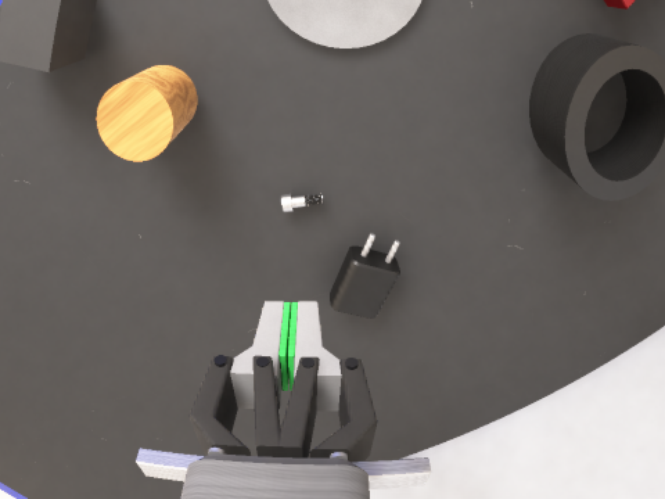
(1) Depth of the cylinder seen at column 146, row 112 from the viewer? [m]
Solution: It's 0.190 meters away.
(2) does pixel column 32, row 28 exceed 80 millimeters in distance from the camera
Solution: Yes.
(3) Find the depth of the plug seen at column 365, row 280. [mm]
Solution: 291 millimeters from the camera.
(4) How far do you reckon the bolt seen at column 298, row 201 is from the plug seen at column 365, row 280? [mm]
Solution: I'd say 74 millimeters.
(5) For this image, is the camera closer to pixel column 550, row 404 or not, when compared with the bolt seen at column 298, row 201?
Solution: No.
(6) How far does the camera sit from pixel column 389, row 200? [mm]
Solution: Approximately 283 millimeters.
